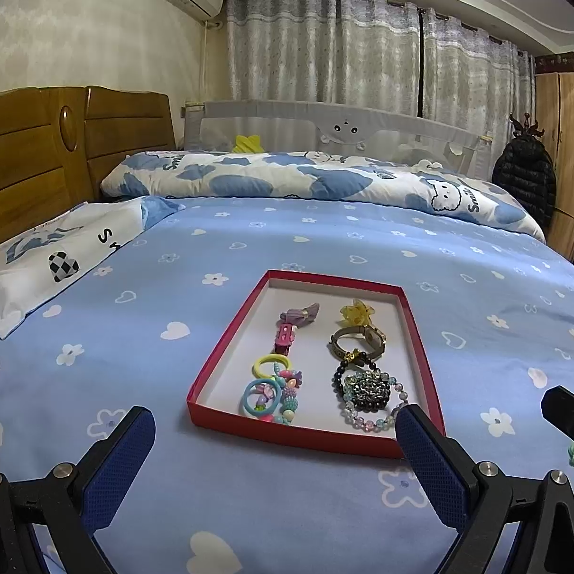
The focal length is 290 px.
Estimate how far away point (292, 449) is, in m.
0.21
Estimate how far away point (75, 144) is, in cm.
72.9
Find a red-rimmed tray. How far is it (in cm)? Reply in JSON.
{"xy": [219, 360], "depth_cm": 28.9}
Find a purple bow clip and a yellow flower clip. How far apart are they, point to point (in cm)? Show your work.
Purple bow clip: at (302, 315), depth ≈ 35.8 cm
Yellow flower clip: at (359, 312), depth ≈ 35.6 cm
Gap in the image plane ≈ 7.1 cm
Depth gap = 35.8 - 35.6 = 0.2 cm
Straight-line distance = √(gap in the image plane² + depth gap²) = √(7.1² + 0.2²) = 7.1 cm
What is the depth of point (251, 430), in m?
0.22
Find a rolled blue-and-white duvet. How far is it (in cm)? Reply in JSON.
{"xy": [319, 182], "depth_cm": 94.9}
